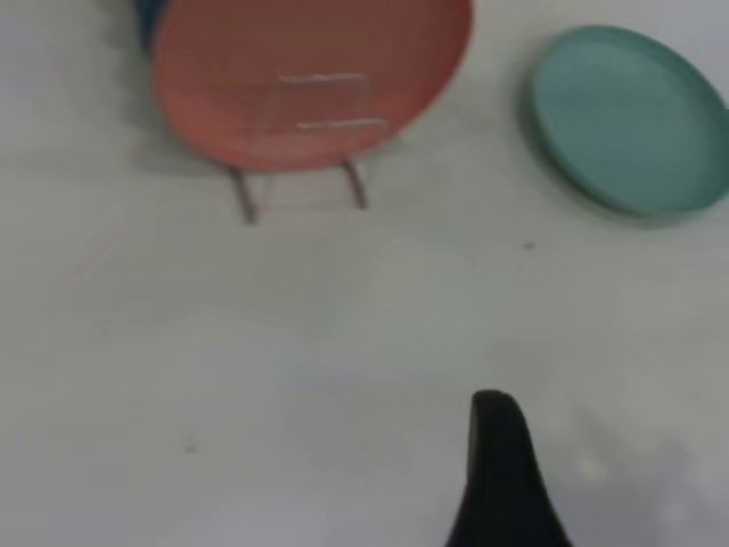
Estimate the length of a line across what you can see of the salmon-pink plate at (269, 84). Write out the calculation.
Physical size ≈ 19.7 cm
Edge pixels: (155, 85), (445, 85)
Size in pixels = 445 - 155 = 290 px
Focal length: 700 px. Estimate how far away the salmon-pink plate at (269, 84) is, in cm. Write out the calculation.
Distance from the camera = focal length · physical size / size in pixels = 700 · 19.7 / 290 = 47.6 cm
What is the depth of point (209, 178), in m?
0.481
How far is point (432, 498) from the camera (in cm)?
42.3
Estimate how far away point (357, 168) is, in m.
0.518
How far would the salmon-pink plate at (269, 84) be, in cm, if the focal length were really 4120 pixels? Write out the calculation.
Distance from the camera = focal length · physical size / size in pixels = 4120 · 19.7 / 290 = 279.9 cm
